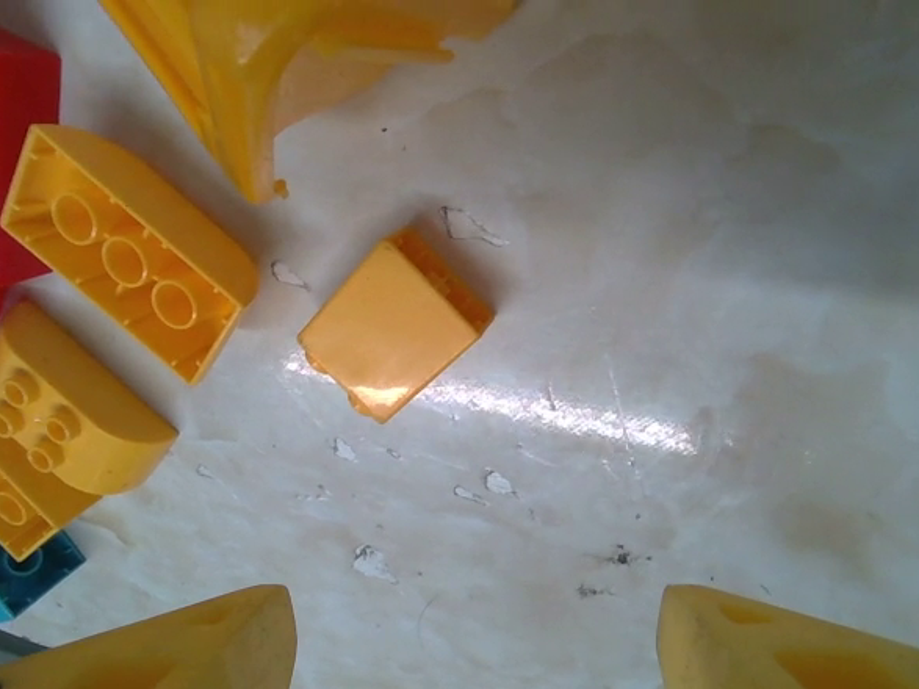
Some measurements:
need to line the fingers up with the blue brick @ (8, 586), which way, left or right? Hmm, left.
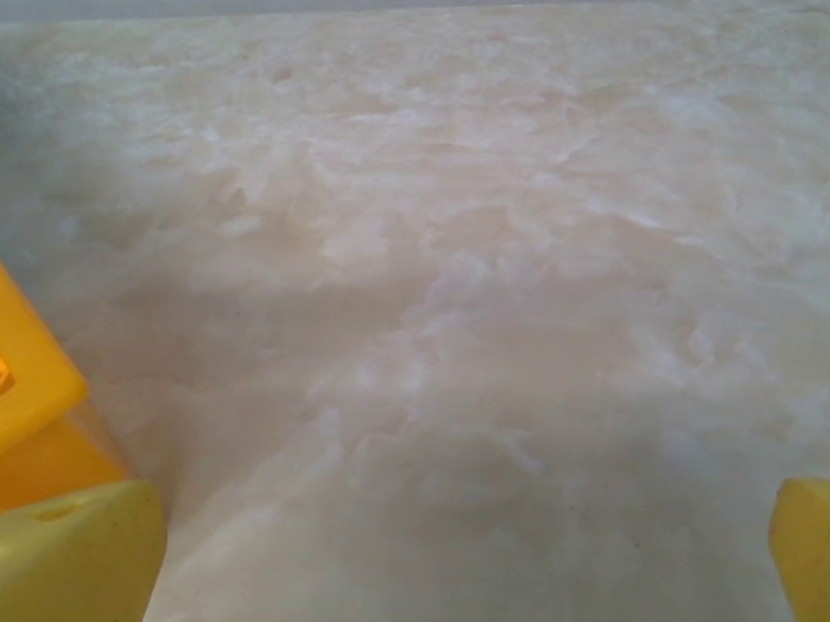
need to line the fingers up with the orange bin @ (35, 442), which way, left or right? Hmm, left.
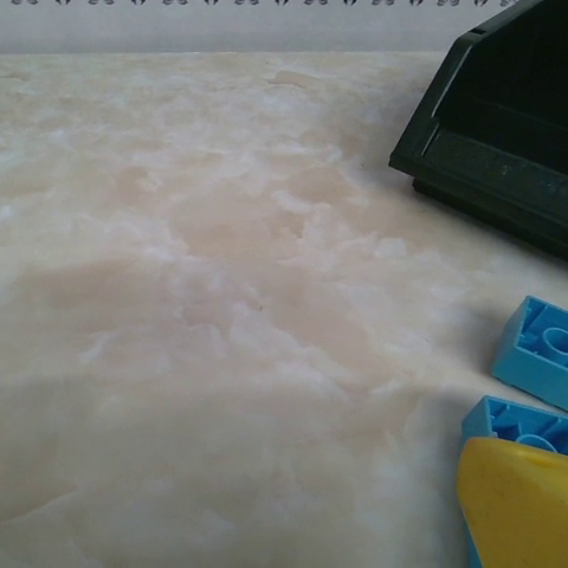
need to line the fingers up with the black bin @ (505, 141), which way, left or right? Hmm, right.
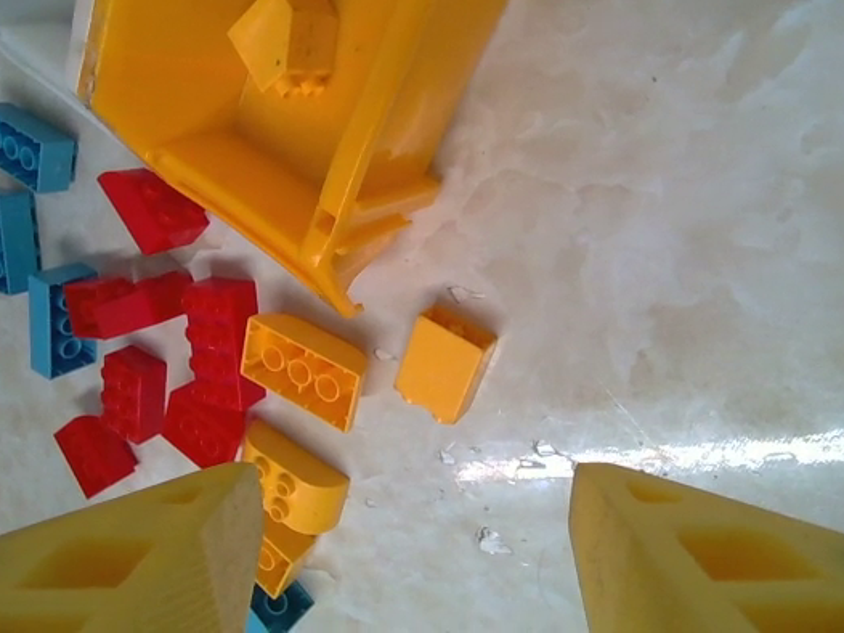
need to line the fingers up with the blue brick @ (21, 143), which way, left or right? Hmm, left.
